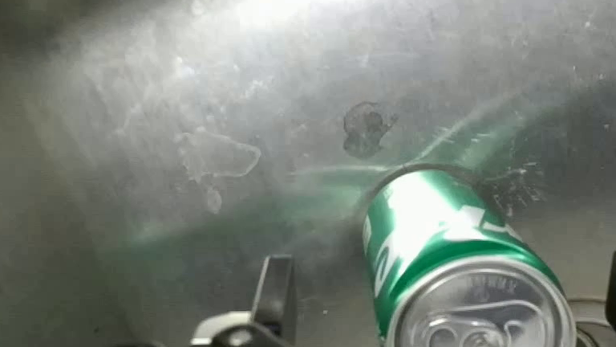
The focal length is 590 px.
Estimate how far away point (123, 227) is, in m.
0.26
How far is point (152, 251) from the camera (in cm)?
26.4
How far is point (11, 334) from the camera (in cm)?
17.8
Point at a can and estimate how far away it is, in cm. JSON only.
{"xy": [423, 224], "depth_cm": 19.0}
